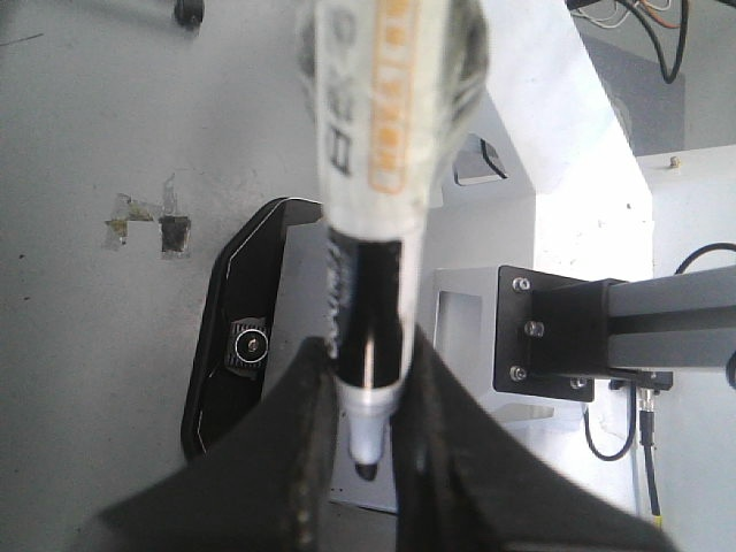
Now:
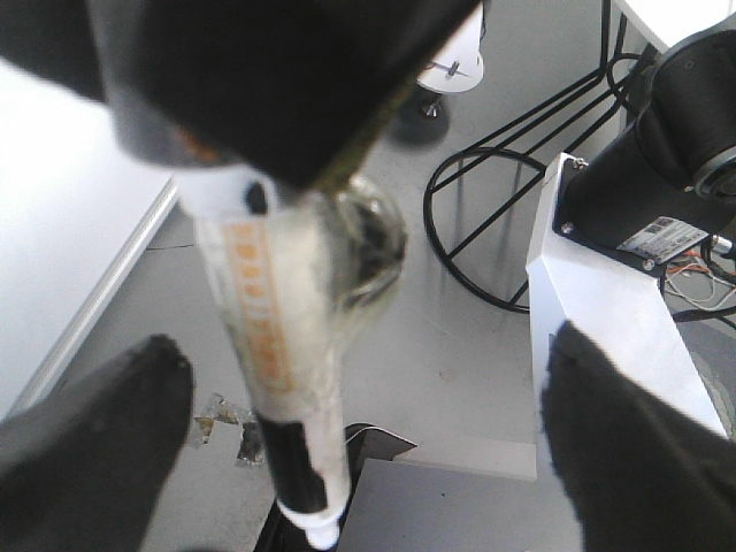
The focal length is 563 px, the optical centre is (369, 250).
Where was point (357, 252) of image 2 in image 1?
moved
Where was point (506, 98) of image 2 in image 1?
out of view
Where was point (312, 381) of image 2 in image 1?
moved
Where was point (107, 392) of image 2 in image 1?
out of view
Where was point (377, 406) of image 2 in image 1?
[294, 179]
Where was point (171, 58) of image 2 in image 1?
moved
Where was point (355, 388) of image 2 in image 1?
[268, 165]
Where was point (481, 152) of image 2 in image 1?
out of view
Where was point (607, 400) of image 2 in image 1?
on the gripper
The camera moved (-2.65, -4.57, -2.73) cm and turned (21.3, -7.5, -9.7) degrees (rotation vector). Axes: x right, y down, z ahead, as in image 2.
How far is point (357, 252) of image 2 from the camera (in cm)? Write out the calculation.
Match in image 1: it moved, so can't triangulate
Depth ≈ 8.3 cm
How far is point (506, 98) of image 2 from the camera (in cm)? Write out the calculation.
Match in image 1: out of view, so can't triangulate
Depth ≈ 163.0 cm
